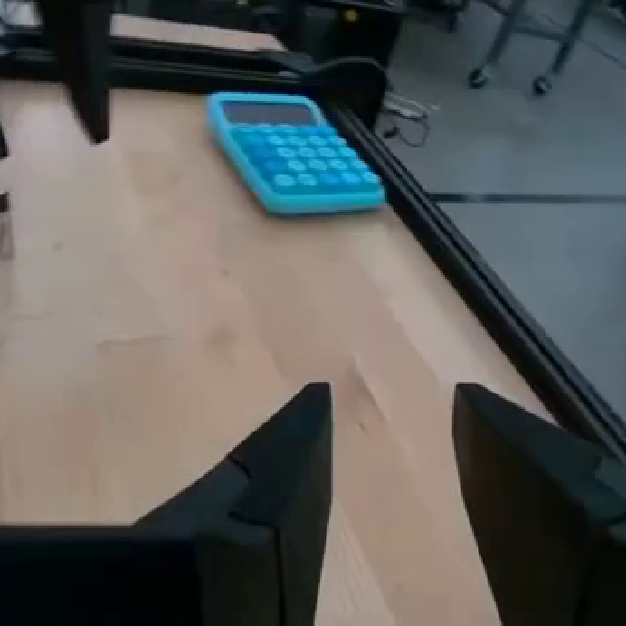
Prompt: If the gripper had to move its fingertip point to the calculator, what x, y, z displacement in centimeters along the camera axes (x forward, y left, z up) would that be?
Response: [33.4, 3.2, 11.4]

